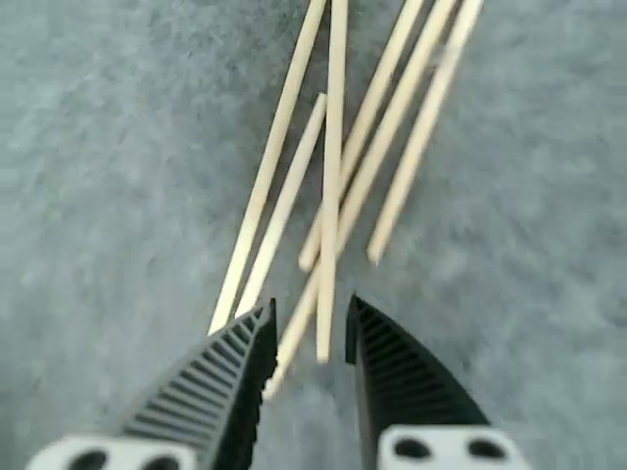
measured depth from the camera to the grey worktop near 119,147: 16.9 cm
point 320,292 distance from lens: 16.5 cm
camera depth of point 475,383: 16.5 cm
